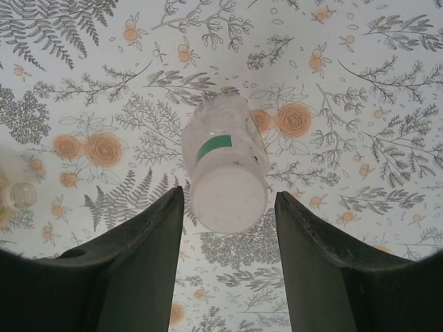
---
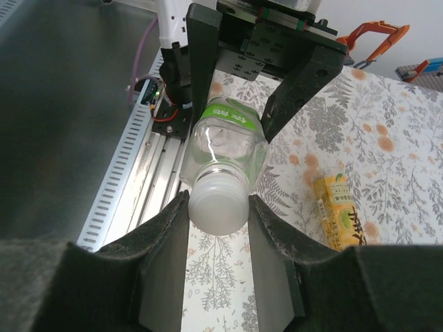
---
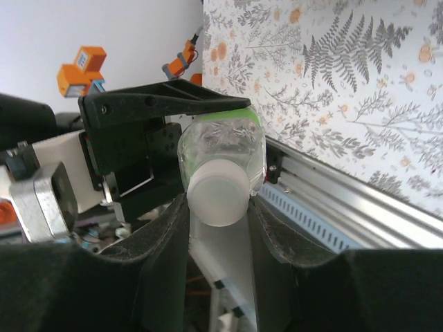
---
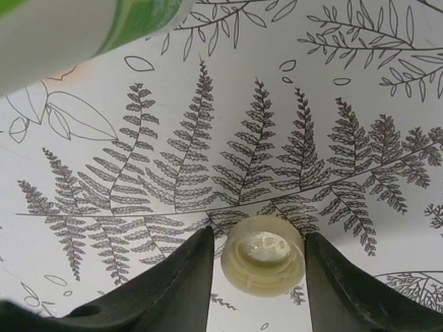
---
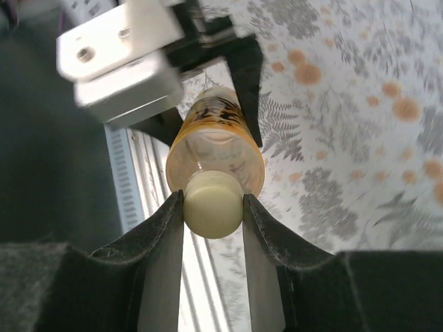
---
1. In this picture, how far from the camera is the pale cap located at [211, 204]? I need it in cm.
The pale cap located at [211, 204] sits about 12.4 cm away.
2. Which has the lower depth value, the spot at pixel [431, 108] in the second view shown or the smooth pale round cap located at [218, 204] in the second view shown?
It's the smooth pale round cap located at [218, 204] in the second view shown.
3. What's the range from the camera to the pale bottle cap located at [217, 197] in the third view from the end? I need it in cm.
Depth: 13.9 cm.
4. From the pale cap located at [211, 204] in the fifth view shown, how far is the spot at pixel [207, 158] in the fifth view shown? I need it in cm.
I'd say 5.4 cm.
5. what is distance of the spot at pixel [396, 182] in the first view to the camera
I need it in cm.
It's 37.8 cm away.
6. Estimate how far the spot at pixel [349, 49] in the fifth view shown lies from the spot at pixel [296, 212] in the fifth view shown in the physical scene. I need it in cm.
About 31.6 cm, straight-line.
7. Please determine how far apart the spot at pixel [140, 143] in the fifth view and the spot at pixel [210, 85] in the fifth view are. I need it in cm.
My estimate is 17.0 cm.
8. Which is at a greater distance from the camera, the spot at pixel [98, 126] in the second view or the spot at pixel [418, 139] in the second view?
The spot at pixel [418, 139] in the second view is further away.
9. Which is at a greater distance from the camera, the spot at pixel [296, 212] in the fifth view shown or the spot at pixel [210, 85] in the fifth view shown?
Looks like the spot at pixel [210, 85] in the fifth view shown.
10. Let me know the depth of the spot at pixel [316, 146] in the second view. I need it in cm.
The camera is 59.0 cm from the spot at pixel [316, 146] in the second view.
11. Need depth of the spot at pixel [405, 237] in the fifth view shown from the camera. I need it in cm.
Roughly 43.5 cm from the viewpoint.
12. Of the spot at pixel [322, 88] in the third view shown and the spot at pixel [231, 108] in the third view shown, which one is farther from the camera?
The spot at pixel [322, 88] in the third view shown is the more distant one.
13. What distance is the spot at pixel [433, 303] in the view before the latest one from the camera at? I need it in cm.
The spot at pixel [433, 303] in the view before the latest one sits about 14.8 cm away.
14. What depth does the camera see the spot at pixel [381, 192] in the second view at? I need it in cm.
I'd say 56.4 cm.
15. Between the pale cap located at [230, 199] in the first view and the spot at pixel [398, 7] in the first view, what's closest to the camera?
Going with the pale cap located at [230, 199] in the first view.
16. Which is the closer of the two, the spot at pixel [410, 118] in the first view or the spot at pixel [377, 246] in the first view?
Going with the spot at pixel [410, 118] in the first view.
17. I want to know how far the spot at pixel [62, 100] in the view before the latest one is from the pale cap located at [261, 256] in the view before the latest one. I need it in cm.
My estimate is 8.9 cm.
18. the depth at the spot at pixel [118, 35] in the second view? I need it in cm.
It's 64.1 cm away.
